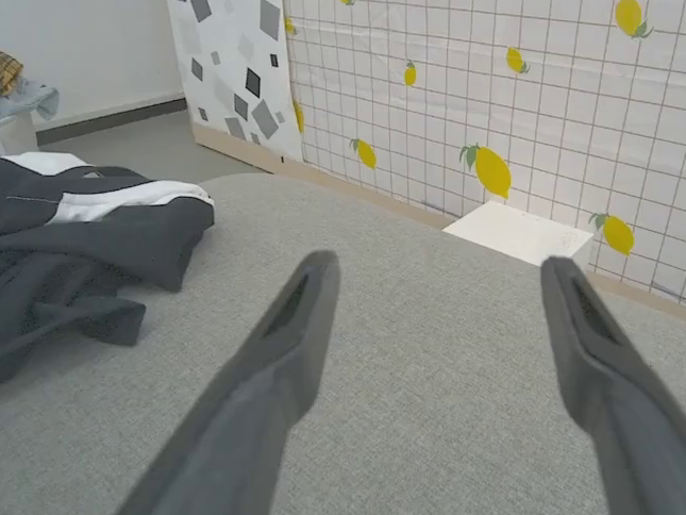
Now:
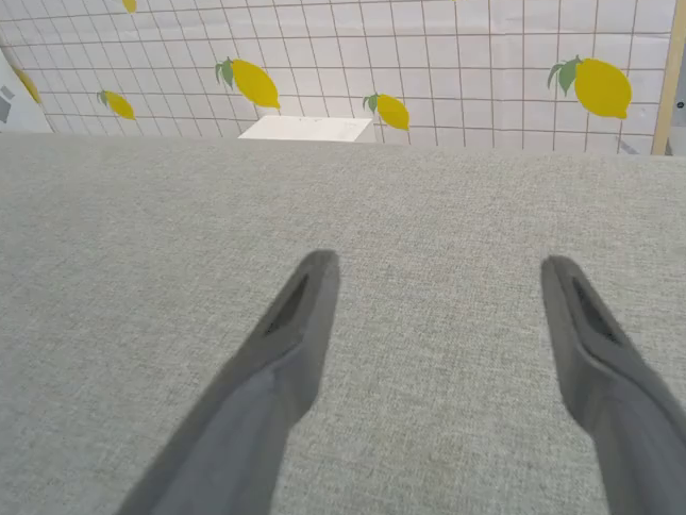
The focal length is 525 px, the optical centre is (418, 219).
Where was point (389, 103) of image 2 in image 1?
[617, 226]
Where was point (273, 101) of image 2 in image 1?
[503, 191]
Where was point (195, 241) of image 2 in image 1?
[545, 384]
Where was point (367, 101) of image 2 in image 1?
[595, 217]
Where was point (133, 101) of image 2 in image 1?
[379, 154]
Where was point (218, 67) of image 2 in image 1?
[464, 149]
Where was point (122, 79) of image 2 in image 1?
[378, 135]
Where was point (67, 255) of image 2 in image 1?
[434, 357]
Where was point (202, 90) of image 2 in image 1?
[442, 164]
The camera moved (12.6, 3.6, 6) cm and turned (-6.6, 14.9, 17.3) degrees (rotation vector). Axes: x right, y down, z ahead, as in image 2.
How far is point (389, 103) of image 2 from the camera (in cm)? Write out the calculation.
In image 1: (617, 226)
Lens distortion: small
Corrected for the turn = (617, 226) rotated by (6.6, -14.9, -17.3) degrees = (460, 130)
Shift in x = 460 − 389 = 71 px
Pixels from centre = 460 − 418 = 42 px
Depth = (focal length × move right − pixels from centre × move ahead) / shift = (525 × 12.6 − 42 × 6) / 71 = (6615 − 252) / 71 = 6363 / 71 = 89.6 cm
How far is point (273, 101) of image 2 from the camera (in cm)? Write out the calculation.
In image 1: (503, 191)
Lens distortion: small
Corrected for the turn = (503, 191) rotated by (6.6, -14.9, -17.3) degrees = (346, 127)
Shift in x = 346 − 273 = 73 px
Pixels from centre = 346 − 418 = -72 px
Depth = (focal length × move right − pixels from centre × move ahead) / shift = (525 × 12.6 − (-72) × 6) / 73 = (6615 − (-432)) / 73 = 7047 / 73 = 96.5 cm
